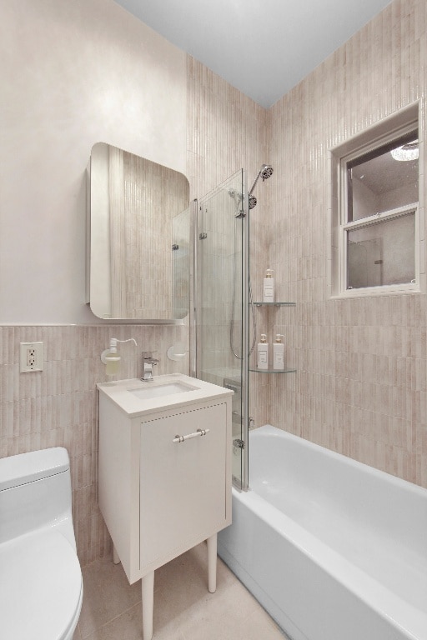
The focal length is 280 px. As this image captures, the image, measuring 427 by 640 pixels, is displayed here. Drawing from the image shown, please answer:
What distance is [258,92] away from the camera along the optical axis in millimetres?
1976

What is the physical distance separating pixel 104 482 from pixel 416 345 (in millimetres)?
1571

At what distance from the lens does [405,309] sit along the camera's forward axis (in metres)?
1.37

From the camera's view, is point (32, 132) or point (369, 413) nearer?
point (32, 132)

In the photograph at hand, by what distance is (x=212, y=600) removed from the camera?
3.89ft

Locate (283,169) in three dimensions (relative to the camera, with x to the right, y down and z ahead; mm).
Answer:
(498, -1077, 2006)

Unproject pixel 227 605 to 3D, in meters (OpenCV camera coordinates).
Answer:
(0.06, 1.19, 1.17)

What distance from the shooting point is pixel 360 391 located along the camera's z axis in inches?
61.1

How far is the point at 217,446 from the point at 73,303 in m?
0.91

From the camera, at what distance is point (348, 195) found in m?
1.75

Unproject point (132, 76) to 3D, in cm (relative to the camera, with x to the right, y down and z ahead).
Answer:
(-43, -129, 148)

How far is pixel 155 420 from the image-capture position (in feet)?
3.34

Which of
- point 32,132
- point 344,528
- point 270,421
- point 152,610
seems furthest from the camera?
point 270,421

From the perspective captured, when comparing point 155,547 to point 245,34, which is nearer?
point 155,547

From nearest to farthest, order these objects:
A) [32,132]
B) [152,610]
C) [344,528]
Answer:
[152,610], [32,132], [344,528]

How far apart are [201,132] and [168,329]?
4.11 feet

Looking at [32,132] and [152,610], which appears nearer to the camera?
[152,610]

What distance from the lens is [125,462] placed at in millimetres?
1013

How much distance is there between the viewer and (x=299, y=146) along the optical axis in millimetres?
1885

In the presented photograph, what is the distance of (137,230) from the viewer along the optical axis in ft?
4.72

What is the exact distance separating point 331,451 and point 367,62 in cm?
219

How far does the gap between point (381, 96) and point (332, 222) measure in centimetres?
64

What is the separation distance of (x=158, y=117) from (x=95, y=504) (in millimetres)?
2051
